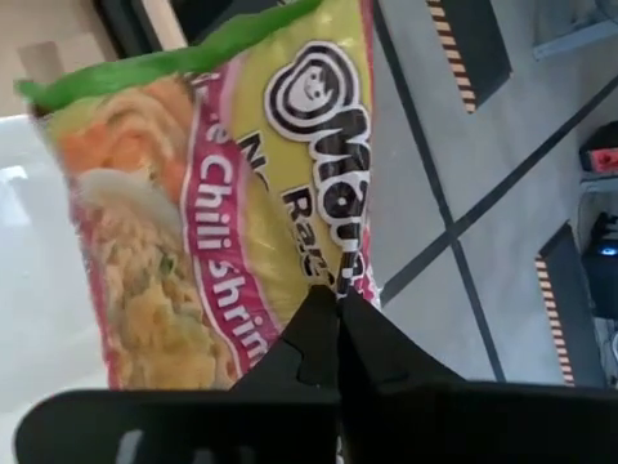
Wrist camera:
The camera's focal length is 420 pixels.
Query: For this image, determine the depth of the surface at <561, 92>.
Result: 266.8 cm
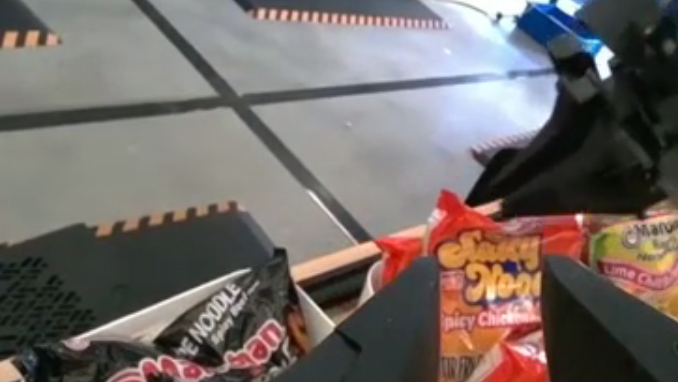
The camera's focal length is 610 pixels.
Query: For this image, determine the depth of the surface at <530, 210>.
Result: 33.6 cm
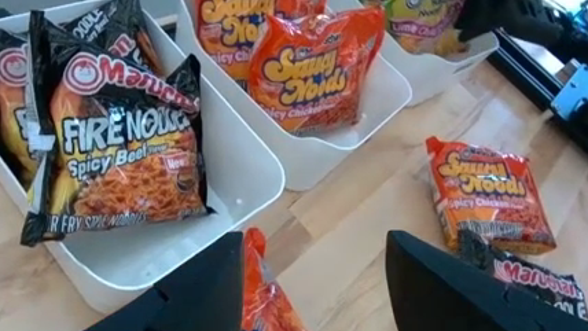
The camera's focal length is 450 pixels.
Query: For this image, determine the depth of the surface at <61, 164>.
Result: 23.8 cm
